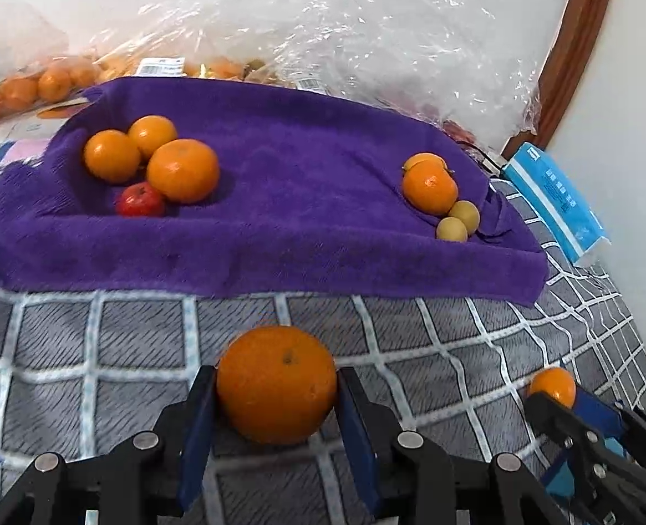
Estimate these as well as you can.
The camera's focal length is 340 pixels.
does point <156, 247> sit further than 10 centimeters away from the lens Yep.
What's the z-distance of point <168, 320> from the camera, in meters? 0.133 meters.
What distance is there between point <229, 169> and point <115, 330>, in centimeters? 13.9 centimeters.
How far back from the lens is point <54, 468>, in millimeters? 49 millimeters.
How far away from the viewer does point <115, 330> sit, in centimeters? 12.0 centimeters.
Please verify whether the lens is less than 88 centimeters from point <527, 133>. Yep.
